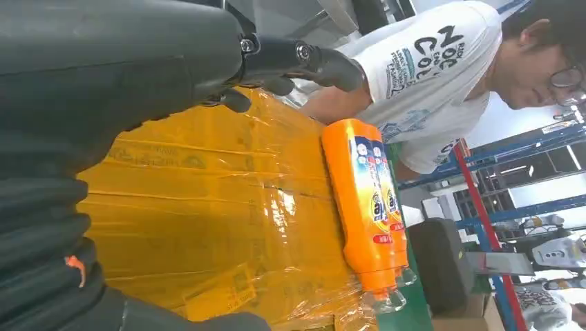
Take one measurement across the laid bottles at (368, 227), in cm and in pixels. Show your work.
True size ≈ 29.6 cm
Opposite edges: (343, 120), (388, 311)
Size in pixels = √((388 - 343)² + (311 - 120)²) = 196 px
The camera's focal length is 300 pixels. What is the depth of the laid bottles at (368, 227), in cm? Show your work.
Depth = focal length × true size / size in pixels = 300 × 29.6 / 196 = 45.3 cm
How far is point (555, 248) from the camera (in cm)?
241.2
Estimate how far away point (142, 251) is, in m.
0.214
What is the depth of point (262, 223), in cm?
33.0
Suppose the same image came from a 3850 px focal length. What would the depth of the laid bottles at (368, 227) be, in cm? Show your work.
Depth = focal length × true size / size in pixels = 3850 × 29.6 / 196 = 581.4 cm
